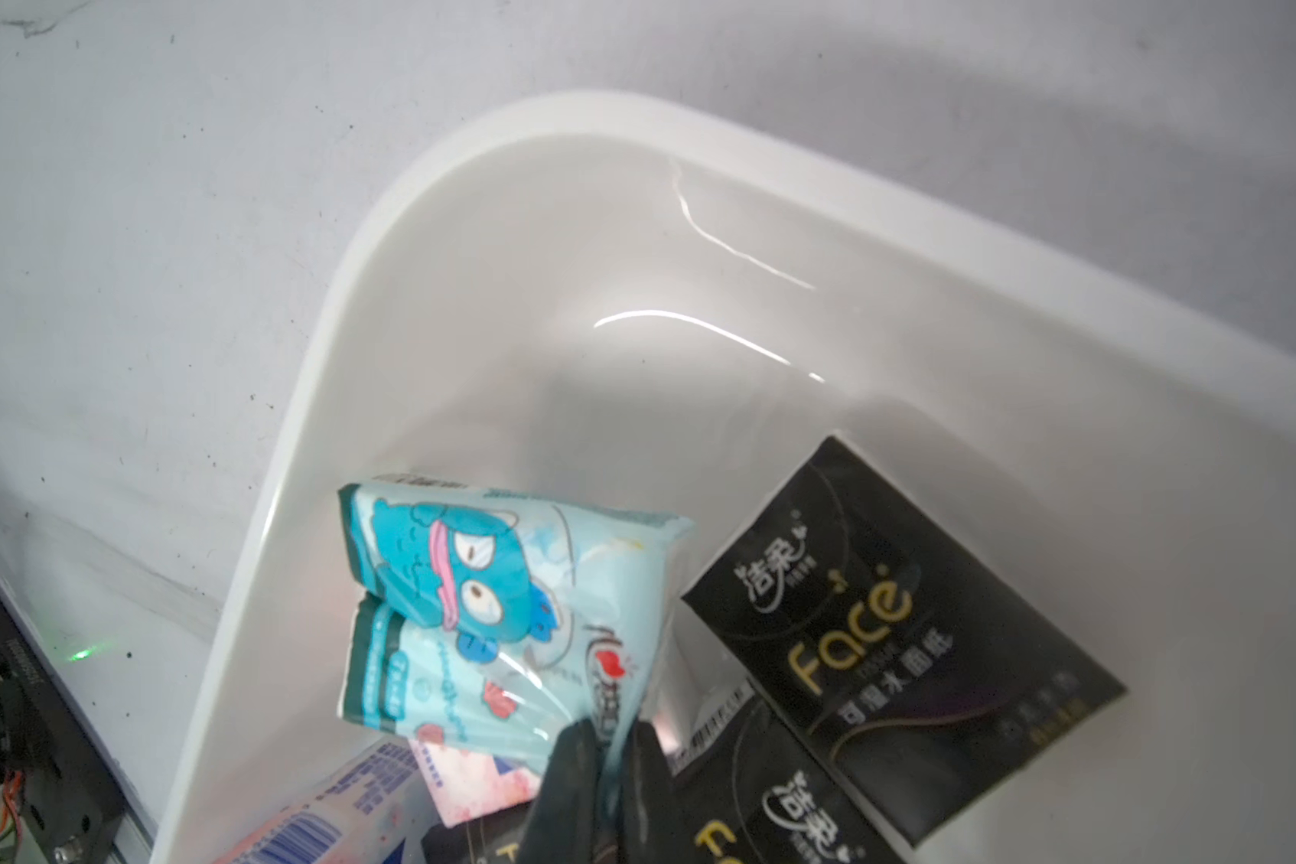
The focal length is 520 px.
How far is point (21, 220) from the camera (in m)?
0.262
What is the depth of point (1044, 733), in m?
0.087
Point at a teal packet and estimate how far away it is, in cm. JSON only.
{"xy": [507, 629], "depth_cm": 8.8}
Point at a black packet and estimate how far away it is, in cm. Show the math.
Location: (915, 671)
Edges: (809, 748), (979, 560)
Apparent size = √((979 − 809)² + (748 − 560)²) = 253 px
Actual size ≈ 4.5 cm
Distance from the camera = focal length × actual size / apparent size = 520 × 4.5 / 253 = 9.2 cm
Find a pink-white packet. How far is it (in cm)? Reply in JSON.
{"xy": [333, 859], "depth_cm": 12.5}
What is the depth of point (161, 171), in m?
0.213
